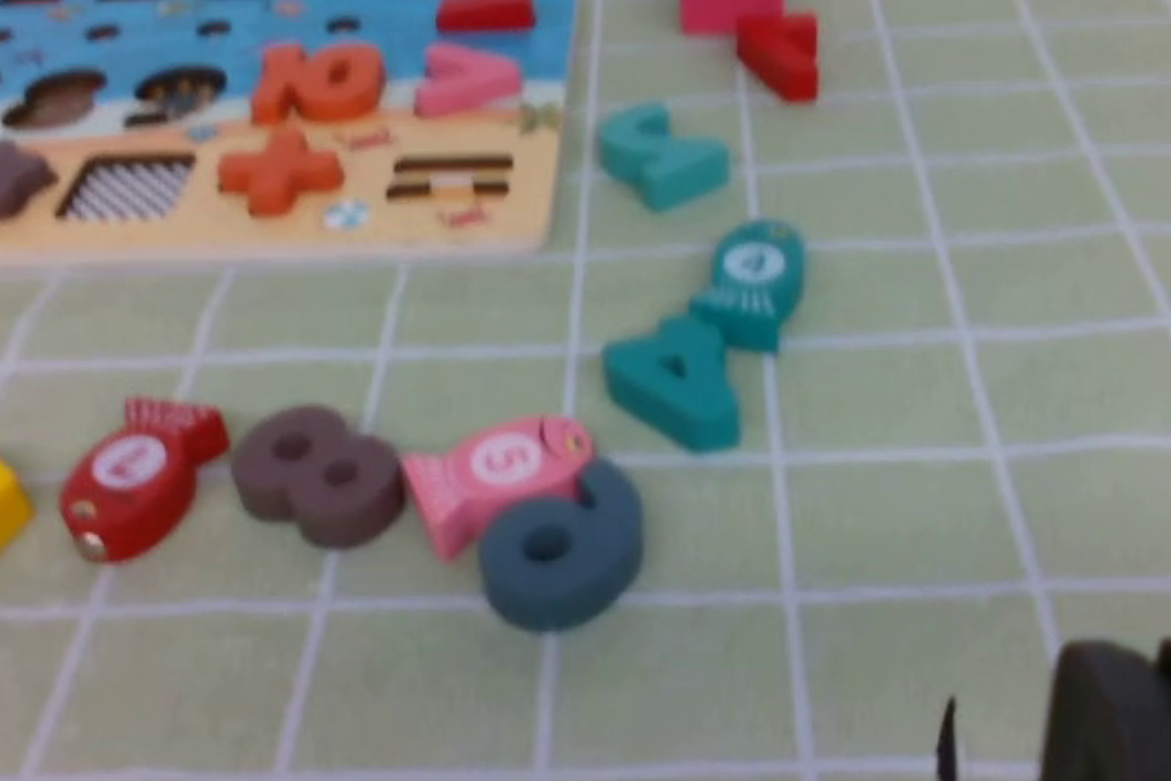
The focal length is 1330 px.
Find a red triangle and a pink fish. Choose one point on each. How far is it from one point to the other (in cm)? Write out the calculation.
Red triangle: at (778, 45), depth ≈ 42.4 cm
Pink fish: at (518, 460), depth ≈ 29.0 cm
Offset in the image plane ≈ 14.4 cm
Depth offset = 42.4 - 29.0 = 13.4 cm
Total distance = sqrt(offset in the image plane^2 + depth offset^2) = sqrt(14.4^2 + 13.4^2) = 19.7 cm
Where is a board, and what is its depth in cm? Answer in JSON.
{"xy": [117, 78], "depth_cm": 43.9}
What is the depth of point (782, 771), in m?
0.24
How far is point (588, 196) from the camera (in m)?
0.39
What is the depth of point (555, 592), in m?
0.26
